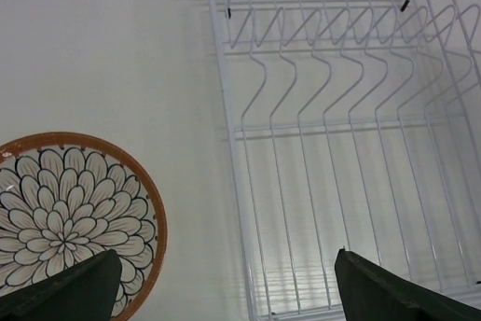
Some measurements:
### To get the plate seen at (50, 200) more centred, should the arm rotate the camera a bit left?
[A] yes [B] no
A

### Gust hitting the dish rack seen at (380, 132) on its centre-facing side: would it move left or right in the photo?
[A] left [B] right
B

